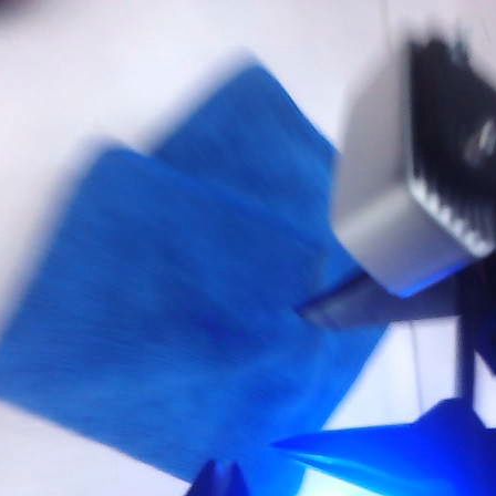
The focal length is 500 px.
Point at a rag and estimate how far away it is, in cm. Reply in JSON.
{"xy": [163, 333], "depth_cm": 21.9}
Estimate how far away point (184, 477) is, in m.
0.230
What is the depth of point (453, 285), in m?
0.191
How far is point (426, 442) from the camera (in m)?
0.138
